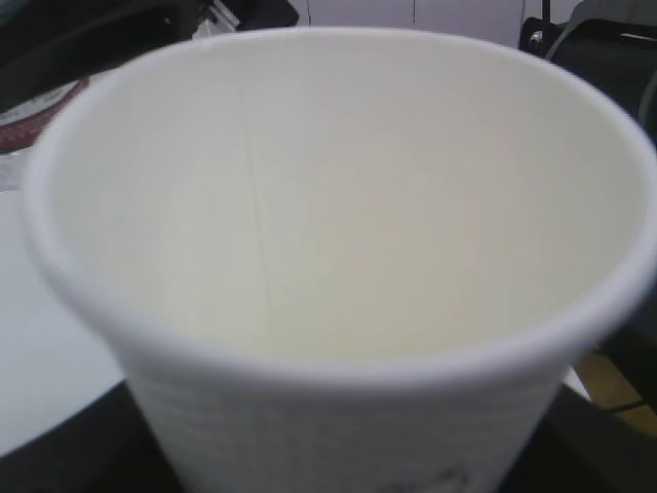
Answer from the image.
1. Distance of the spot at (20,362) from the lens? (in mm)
393 mm.
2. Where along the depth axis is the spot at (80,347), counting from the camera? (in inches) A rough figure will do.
16 in.
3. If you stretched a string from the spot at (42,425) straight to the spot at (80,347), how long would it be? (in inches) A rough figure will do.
3 in.
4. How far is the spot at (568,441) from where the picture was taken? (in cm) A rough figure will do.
7 cm.
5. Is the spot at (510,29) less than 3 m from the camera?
Yes.
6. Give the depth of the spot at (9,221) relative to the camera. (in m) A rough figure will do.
0.57 m.
